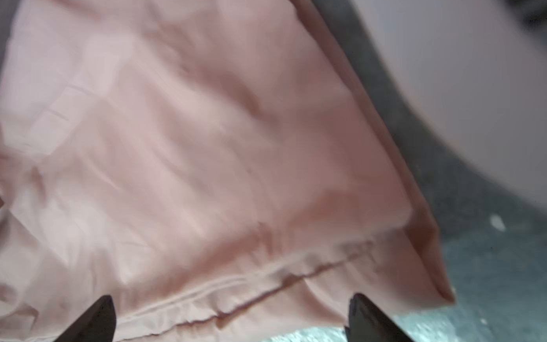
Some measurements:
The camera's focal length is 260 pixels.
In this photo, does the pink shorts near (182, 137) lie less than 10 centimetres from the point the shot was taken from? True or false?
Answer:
false
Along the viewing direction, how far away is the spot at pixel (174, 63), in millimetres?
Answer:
157 millimetres
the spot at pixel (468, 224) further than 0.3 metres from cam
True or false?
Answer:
false
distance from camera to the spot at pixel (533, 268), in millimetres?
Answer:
126 millimetres
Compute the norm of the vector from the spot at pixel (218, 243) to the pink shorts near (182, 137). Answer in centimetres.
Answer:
6.8 centimetres
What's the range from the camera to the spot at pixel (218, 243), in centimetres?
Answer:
16.7 centimetres
